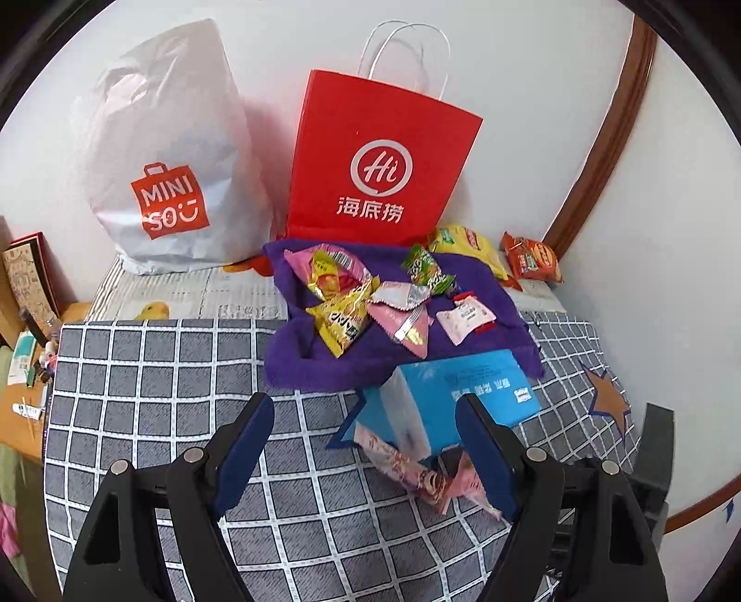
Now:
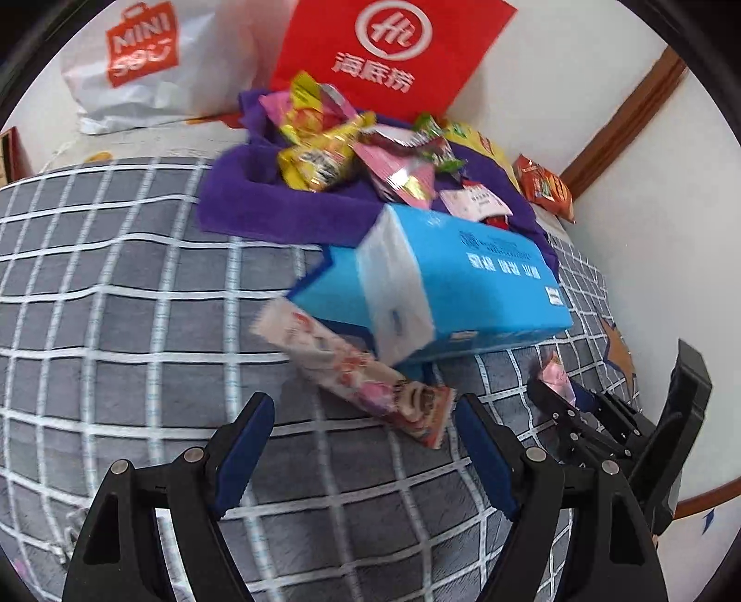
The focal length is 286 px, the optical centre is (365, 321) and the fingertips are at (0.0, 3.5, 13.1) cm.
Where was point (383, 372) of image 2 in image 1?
[415, 465]
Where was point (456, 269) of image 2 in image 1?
[443, 408]
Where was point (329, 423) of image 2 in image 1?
[376, 503]
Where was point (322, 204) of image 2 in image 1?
[353, 367]
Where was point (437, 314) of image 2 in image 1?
[432, 440]
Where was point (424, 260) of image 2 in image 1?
[423, 408]
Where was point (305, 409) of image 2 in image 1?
[361, 497]
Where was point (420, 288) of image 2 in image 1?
[421, 425]
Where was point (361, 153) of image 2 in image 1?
[373, 313]
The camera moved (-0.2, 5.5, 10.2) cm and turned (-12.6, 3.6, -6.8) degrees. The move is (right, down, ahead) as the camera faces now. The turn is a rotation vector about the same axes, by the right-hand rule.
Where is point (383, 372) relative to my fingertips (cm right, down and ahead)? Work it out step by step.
Same point in image 1: (415, 465)
Lens distortion: too large to triangulate
Estimated depth ≈ 13.9 cm
Right of the camera = (x - centre x) * depth / focal length = (383 - 365) * 13.9 / 286 = 0.9 cm
Down from the camera = (y - centre y) * depth / focal length = (372 - 321) * 13.9 / 286 = 2.5 cm
From the fingertips = (right, down, depth) - fingertips = (0.9, 2.5, 13.9) - (0.0, 3.5, 13.1) = (0.9, -1.0, 0.8) cm
Between the fingers? maybe
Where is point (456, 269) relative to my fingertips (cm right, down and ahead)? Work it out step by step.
Same point in image 1: (443, 408)
Lens distortion: too large to triangulate
Estimated depth ≈ 14.4 cm
Right of the camera ≈ 4.8 cm
Down from the camera ≈ -2.8 cm
From the fingertips = (right, down, depth) - fingertips = (4.8, -2.8, 14.4) - (0.0, 3.5, 13.1) = (4.8, -6.3, 1.3) cm
Between the fingers? no
